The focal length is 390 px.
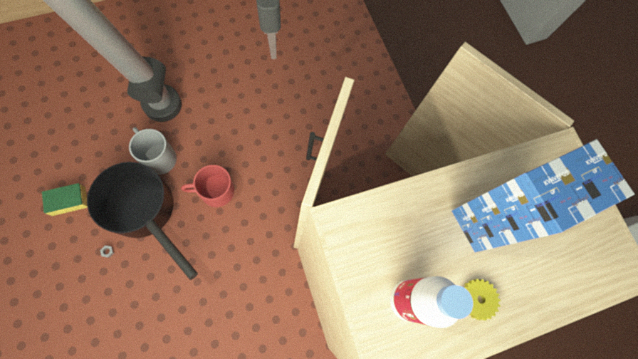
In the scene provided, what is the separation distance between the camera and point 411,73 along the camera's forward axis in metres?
2.111

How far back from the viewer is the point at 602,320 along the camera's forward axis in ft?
5.937

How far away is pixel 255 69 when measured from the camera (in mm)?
1123

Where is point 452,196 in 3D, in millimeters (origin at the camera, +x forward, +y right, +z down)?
(540, 187, 23)

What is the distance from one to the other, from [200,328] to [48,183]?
535 millimetres

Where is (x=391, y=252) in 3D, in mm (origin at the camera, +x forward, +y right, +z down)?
(510, 96, 96)

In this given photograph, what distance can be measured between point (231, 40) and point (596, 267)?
3.387 feet

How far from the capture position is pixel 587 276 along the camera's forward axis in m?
0.523

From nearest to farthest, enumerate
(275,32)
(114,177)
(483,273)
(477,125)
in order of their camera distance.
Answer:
1. (483,273)
2. (275,32)
3. (477,125)
4. (114,177)

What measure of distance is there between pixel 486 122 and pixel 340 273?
416 millimetres

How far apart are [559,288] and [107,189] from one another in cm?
96.0

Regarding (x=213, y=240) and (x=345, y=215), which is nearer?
(x=345, y=215)

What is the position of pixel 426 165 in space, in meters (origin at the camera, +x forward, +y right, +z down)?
(0.969, 0.271, -0.035)

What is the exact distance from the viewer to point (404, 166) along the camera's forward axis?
1.055m

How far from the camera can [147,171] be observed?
962 mm

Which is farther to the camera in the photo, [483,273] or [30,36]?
[30,36]

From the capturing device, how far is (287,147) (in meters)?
1.062

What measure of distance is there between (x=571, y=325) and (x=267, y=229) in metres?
1.622

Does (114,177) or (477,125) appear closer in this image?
(477,125)

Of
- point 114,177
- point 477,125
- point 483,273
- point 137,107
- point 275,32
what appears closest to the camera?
point 483,273

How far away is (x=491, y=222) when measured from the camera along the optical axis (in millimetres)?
454

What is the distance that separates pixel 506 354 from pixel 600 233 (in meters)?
1.449

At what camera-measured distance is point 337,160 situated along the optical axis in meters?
1.063
